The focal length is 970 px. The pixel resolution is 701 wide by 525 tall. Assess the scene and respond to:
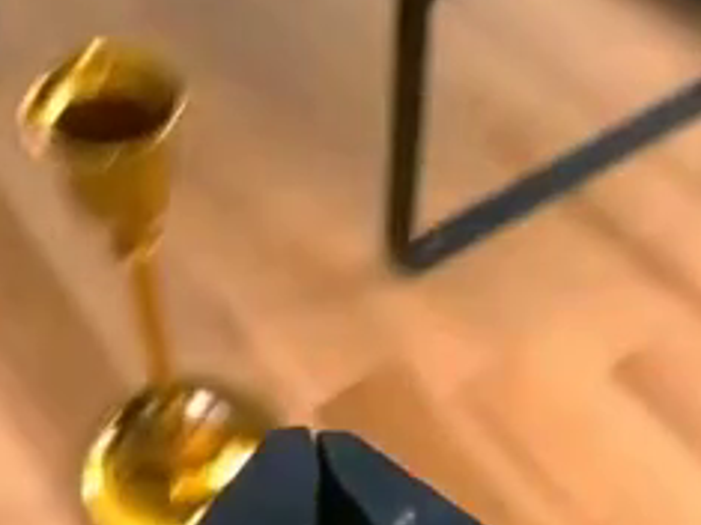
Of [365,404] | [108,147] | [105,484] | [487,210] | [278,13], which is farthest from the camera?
[278,13]

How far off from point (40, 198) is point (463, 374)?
18.2 centimetres

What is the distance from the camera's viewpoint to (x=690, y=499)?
0.311 m

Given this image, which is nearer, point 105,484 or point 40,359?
point 105,484

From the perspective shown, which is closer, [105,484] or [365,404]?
[105,484]

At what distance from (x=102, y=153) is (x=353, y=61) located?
0.895 feet

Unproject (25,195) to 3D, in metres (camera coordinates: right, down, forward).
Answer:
(-0.134, -0.028, 0.385)

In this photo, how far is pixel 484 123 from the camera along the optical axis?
41.5 cm

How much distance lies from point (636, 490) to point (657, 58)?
8.30 inches

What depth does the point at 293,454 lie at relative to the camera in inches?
3.83

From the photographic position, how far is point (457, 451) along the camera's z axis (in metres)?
0.319

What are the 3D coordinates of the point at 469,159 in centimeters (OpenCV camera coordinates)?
(4.6, -4.1, 40.2)

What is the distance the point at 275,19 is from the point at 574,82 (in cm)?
13.8

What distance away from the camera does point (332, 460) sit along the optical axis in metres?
0.095

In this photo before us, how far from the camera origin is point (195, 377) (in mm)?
333

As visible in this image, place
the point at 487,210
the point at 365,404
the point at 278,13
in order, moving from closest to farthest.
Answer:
the point at 365,404, the point at 487,210, the point at 278,13

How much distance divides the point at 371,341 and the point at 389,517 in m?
0.263

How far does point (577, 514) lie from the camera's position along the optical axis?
0.307 meters

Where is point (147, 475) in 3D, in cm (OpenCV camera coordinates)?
(-6.4, 6.7, 29.7)

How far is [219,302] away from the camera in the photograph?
35.3 cm

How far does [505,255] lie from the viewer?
37.1 centimetres

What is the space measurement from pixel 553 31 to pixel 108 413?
26.6 cm

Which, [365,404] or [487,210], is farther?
[487,210]
